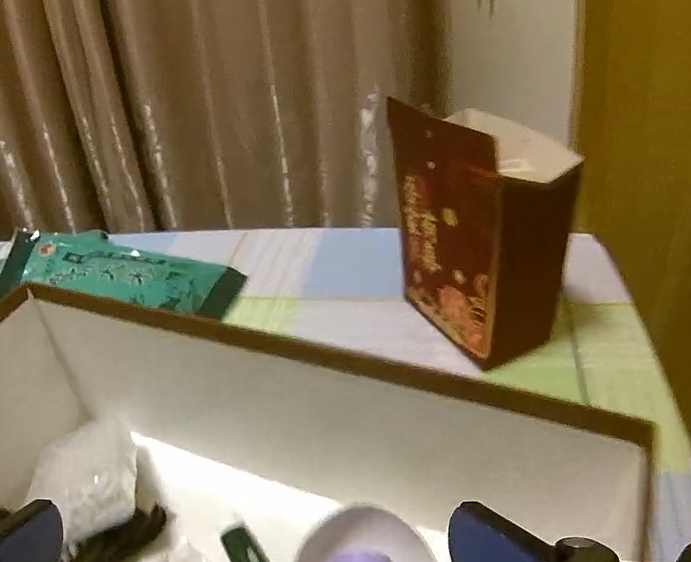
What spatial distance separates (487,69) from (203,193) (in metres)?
0.869

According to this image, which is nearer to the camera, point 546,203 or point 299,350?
point 299,350

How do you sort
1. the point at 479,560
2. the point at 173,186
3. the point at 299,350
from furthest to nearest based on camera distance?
the point at 173,186
the point at 299,350
the point at 479,560

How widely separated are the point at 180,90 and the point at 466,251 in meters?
1.157

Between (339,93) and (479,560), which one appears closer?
(479,560)

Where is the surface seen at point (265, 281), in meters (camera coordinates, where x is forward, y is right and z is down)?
(0.505, -0.069, 0.000)

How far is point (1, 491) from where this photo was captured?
30.4cm

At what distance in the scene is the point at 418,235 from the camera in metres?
0.409

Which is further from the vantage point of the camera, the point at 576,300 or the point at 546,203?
the point at 576,300

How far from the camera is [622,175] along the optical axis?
52.1cm

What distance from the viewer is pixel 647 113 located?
1.590 feet

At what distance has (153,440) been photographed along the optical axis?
35.5 centimetres

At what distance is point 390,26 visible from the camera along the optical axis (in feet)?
3.953

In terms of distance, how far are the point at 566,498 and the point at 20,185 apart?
5.006 ft

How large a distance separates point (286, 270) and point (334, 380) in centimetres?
26.7

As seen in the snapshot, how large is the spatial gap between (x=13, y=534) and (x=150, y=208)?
4.708 feet

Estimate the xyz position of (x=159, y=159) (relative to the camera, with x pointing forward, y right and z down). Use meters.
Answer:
(1.378, -0.443, -0.305)

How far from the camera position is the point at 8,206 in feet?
4.638

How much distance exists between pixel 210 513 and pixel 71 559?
0.277 feet

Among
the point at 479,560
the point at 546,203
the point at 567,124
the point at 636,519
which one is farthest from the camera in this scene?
the point at 567,124

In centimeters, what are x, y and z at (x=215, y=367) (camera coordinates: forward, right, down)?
(28.5, -6.4, 4.2)

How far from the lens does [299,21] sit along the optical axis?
4.046 feet

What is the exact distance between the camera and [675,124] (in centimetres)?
48.6
